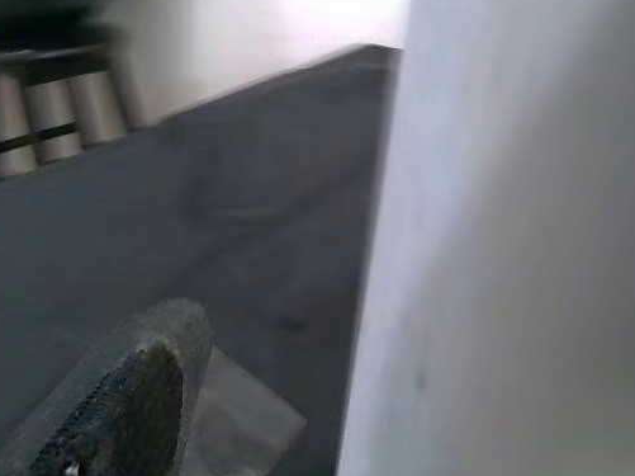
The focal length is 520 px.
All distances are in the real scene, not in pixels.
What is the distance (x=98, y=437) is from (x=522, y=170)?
0.070m

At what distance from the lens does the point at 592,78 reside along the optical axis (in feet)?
0.231

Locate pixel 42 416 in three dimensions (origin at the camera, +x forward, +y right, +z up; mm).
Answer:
(69, -37, -24)

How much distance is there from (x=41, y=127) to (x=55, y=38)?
14.7cm

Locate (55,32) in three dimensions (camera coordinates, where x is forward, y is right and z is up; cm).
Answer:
(85.7, -42.9, 33.6)

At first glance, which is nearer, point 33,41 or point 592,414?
point 592,414

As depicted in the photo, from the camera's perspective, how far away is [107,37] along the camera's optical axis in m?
0.872

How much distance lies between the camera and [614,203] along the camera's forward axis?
0.066 meters

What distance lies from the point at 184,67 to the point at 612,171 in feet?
2.800

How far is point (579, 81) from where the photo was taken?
0.072 m

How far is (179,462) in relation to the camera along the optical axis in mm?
82

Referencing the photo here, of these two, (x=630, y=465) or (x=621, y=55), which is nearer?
(x=630, y=465)

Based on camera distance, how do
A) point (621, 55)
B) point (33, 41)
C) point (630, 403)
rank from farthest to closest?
point (33, 41) → point (621, 55) → point (630, 403)

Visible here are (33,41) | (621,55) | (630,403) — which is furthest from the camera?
(33,41)

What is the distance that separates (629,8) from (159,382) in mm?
83

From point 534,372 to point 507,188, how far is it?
0.039 meters

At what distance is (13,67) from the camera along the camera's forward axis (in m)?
0.860

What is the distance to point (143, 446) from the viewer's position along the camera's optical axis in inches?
2.86

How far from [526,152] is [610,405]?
45 millimetres

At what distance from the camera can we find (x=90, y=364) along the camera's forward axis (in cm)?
8.0

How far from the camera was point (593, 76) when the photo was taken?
7.0 cm

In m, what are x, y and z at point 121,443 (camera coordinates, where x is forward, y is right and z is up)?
(0.068, -0.026, -0.027)

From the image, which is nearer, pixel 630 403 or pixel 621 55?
pixel 630 403
